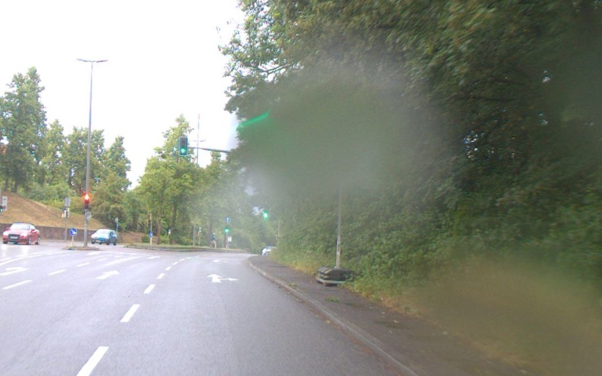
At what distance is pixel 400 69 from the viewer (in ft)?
49.8

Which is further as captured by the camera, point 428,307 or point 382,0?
point 428,307

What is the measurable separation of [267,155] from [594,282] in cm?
3456

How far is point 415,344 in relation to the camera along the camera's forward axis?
1084 centimetres

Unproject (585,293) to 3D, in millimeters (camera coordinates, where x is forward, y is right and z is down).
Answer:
(10900, 3268, 1171)

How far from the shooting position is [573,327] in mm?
9811

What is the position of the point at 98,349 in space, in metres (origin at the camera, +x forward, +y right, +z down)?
(10.52, -2.35, 1.79)

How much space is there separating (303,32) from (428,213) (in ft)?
14.1

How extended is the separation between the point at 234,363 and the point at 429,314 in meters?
5.54

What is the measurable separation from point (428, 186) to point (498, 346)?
734cm

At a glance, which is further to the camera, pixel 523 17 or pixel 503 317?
pixel 523 17

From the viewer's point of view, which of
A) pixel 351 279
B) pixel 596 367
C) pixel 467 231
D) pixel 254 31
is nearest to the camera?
pixel 596 367

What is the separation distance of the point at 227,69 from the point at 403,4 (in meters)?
11.5

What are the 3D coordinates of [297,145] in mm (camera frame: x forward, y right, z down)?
(39229, -162, -1713)

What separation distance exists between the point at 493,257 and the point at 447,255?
1.26 meters

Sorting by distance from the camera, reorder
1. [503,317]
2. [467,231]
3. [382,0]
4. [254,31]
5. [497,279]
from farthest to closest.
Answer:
[254,31], [467,231], [497,279], [503,317], [382,0]

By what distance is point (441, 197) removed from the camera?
17.8 meters

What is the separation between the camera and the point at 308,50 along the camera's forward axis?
55.6 feet

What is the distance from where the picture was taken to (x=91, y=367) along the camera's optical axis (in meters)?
9.16

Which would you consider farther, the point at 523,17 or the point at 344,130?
the point at 344,130

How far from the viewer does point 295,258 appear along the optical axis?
3502 cm

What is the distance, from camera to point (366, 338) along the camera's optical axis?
1184 cm

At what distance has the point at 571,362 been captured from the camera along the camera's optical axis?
881cm
